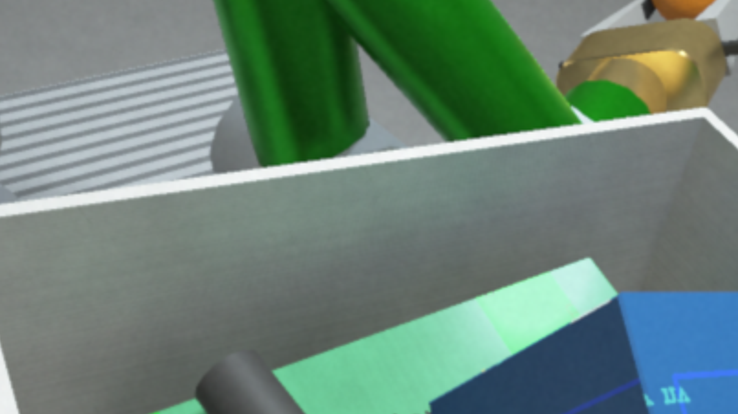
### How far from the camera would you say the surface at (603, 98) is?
0.619 m

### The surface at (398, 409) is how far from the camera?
0.391 m

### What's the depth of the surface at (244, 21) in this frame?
0.496 m

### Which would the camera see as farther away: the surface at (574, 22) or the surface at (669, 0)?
the surface at (574, 22)

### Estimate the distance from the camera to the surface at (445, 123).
0.534 m

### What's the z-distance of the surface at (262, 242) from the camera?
0.411 m

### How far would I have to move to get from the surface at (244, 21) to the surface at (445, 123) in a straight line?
0.105 m

